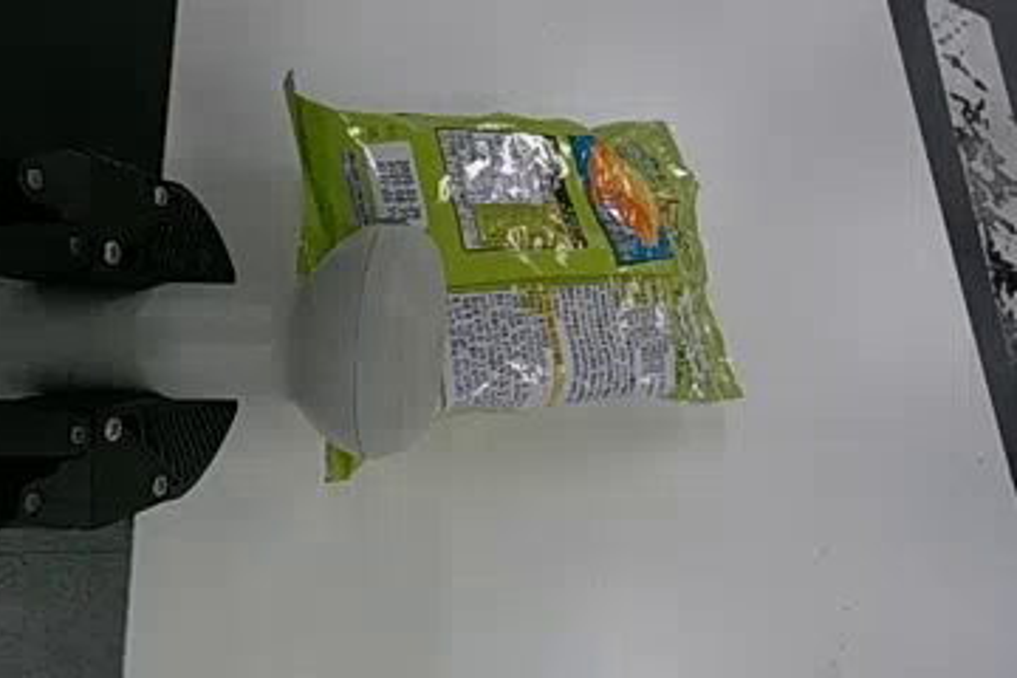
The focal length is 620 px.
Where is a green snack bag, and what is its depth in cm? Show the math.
Location: (552, 204)
Endpoints: (508, 115), (521, 409)
Size in pixels = √((521 − 508)² + (409 − 115)²) = 294 px
True size ≈ 14.0 cm
Depth = focal length × true size / size in pixels = 620 × 14.0 / 294 = 29.5 cm
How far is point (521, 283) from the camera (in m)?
0.267
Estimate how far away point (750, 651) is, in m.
0.332
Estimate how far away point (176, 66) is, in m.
0.294
